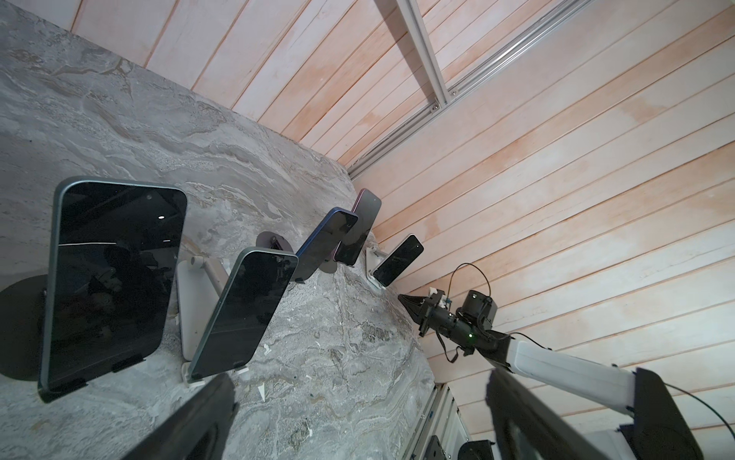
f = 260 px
### Identify whichever of the flat white stand at [185, 311] and the point at [149, 109] lies farther from the camera.
1: the flat white stand at [185, 311] 2: the point at [149, 109]
2: the point at [149, 109]

### Has the point at [159, 137] got more than 200 mm of space between it and the camera?
1: Yes 2: No
1: Yes

### Between the point at [637, 411] and the point at [633, 243], which is at greater depth?
1: the point at [637, 411] 2: the point at [633, 243]
2: the point at [633, 243]

